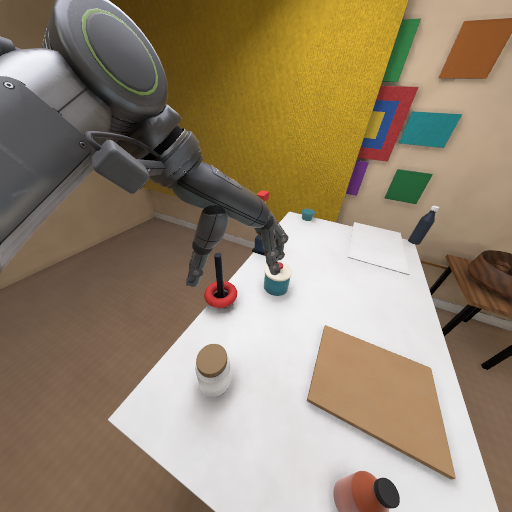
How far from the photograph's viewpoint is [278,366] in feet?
2.036

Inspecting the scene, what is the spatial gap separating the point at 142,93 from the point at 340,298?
89.4 cm

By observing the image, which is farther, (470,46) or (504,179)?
(504,179)

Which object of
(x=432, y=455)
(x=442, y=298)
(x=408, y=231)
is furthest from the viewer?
(x=442, y=298)

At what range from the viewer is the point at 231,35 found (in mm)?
1433

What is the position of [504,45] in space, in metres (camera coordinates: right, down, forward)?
(1.261, -1.068, 1.010)

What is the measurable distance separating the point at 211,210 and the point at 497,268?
1884 mm

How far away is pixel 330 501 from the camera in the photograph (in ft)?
1.349

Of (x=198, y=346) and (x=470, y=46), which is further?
(x=470, y=46)

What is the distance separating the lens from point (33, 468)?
0.936 metres

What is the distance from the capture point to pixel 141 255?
225.3 cm

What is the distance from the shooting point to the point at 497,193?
4.291 ft

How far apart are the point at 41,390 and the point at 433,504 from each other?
6.029 ft

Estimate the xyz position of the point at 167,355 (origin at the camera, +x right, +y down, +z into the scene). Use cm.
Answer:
(-28.0, 31.5, 63.0)

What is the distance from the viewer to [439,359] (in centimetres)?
66.5

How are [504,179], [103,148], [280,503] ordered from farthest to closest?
[504,179]
[280,503]
[103,148]

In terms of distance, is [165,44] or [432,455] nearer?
[432,455]

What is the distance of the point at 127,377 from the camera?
4.140 ft

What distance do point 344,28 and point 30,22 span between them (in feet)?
7.445

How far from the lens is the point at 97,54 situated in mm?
129

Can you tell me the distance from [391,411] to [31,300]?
2.547m

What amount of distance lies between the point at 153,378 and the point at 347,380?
564 mm

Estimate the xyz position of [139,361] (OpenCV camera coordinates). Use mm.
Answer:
(-786, 712, 1342)
